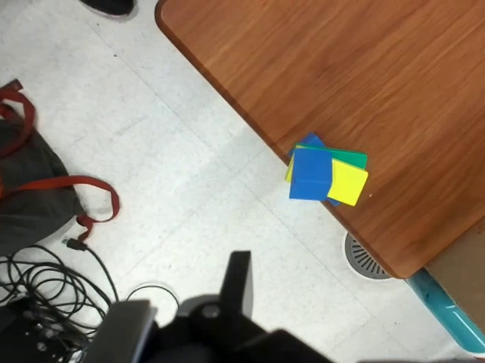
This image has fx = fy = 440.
Question: What's the minimum gripper opening that fits around the blue triangular block at (311, 173)?
Answer: 3 cm

Question: How far is the blue triangular block at (311, 173) from where the picture was taken?
Answer: 33 cm

Question: The yellow block at (349, 182) — depth?
Answer: 34 cm

